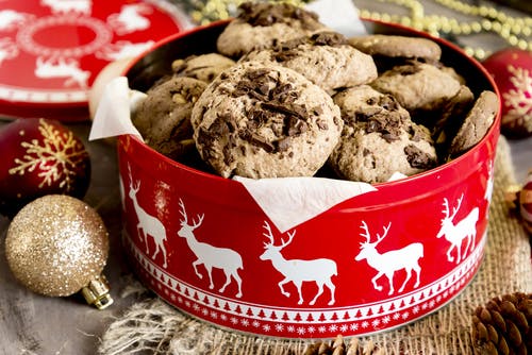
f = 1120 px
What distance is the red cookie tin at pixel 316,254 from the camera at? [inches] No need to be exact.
22
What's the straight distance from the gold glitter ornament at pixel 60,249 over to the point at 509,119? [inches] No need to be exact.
12
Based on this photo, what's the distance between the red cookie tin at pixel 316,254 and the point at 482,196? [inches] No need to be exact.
4
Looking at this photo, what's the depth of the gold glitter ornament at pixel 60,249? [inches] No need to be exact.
23
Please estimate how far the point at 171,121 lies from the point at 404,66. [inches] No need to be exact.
5
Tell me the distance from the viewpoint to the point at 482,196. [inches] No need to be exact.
23
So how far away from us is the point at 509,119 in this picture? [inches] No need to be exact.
29
